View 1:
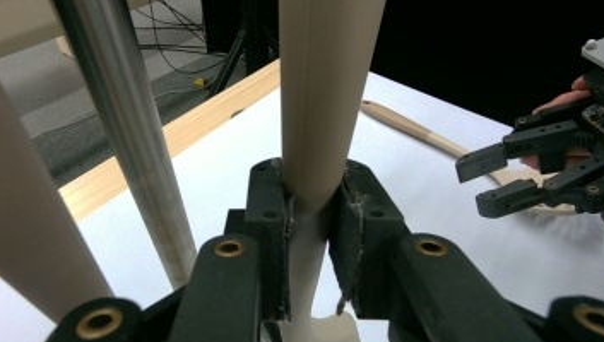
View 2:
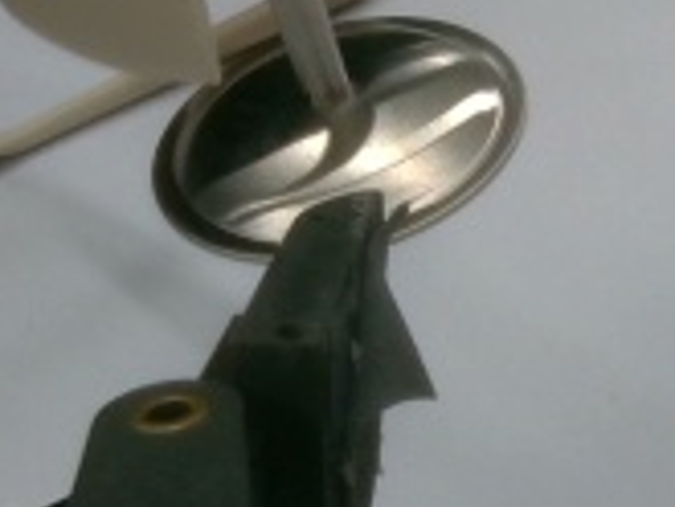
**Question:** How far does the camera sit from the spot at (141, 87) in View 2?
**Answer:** about 390 millimetres

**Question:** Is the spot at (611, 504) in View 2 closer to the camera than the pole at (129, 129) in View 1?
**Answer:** nope

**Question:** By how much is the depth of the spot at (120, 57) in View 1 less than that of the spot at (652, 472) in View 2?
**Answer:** 119 millimetres

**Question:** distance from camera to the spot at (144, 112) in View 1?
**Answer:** about 114 millimetres

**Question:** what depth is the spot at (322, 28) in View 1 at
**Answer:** about 60 millimetres

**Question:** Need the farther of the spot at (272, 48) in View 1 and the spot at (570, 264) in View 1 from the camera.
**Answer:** the spot at (272, 48) in View 1

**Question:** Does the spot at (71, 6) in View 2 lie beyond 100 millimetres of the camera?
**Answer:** yep

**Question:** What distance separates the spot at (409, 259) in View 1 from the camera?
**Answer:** about 68 millimetres

